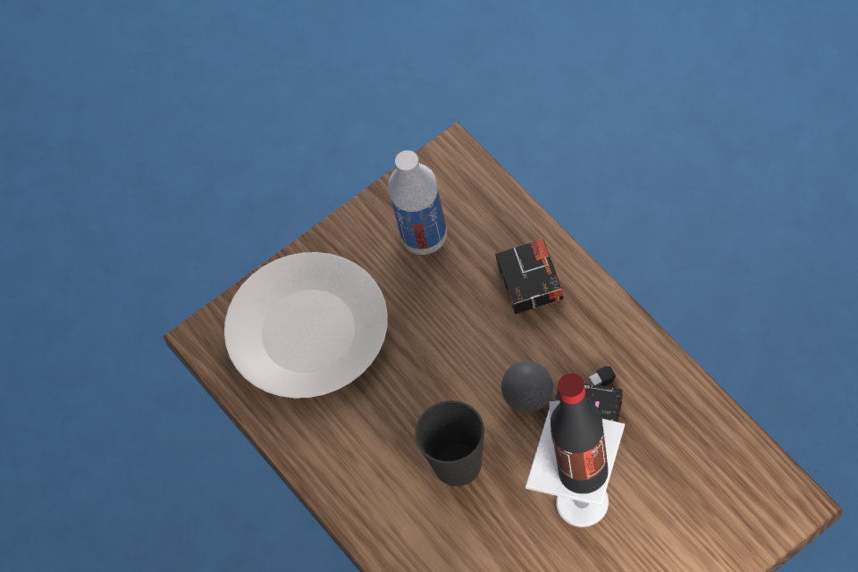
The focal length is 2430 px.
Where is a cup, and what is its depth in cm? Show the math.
Position in the image: (451, 441)
Endpoints: (450, 400), (450, 484)
Span in the image = 484 - 400 = 84 px
True span ~ 10.9 cm
Distance from the camera = focal length * true span / span in the image = 2430 * 10.9 / 84 = 315.3 cm
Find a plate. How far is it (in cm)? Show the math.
Position in the image: (306, 324)
Endpoints: (224, 324), (386, 324)
Span in the image = 386 - 224 = 162 px
True span ~ 21.7 cm
Distance from the camera = focal length * true span / span in the image = 2430 * 21.7 / 162 = 325.5 cm
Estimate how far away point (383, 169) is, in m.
4.222
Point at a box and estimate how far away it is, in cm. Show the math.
Position in the image: (529, 276)
Endpoints: (519, 247), (540, 306)
Span in the image = sqrt((540 - 519)**2 + (306 - 247)**2) = 63 px
True span ~ 8.5 cm
Distance from the camera = focal length * true span / span in the image = 2430 * 8.5 / 63 = 327.9 cm
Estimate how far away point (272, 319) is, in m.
3.239
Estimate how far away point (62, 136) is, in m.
4.335
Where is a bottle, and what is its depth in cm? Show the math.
Position in the image: (578, 438)
Endpoints: (552, 437), (602, 430)
Span in the image = sqrt((602 - 552)**2 + (437 - 430)**2) = 50 px
True span ~ 5.9 cm
Distance from the camera = focal length * true span / span in the image = 2430 * 5.9 / 50 = 286.7 cm
